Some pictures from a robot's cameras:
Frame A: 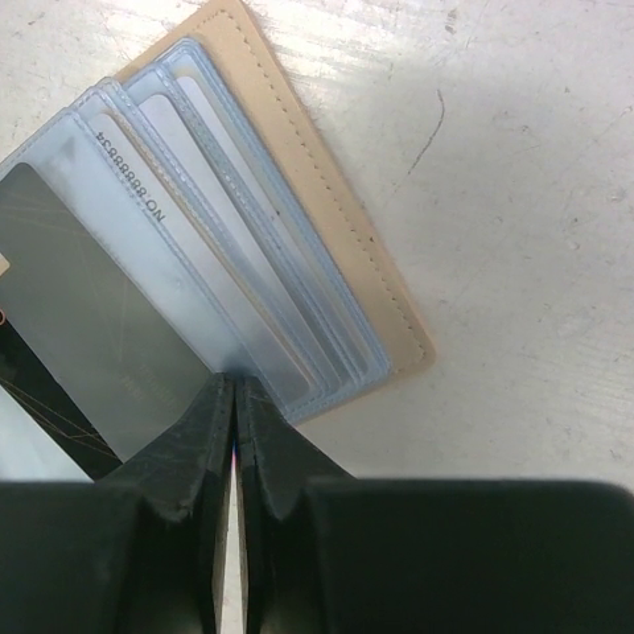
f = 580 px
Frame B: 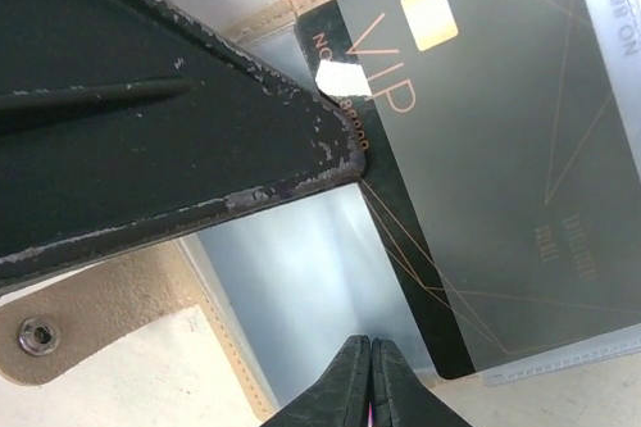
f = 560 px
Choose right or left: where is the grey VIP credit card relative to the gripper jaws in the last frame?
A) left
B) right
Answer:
B
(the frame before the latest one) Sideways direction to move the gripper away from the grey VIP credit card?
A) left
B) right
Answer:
B
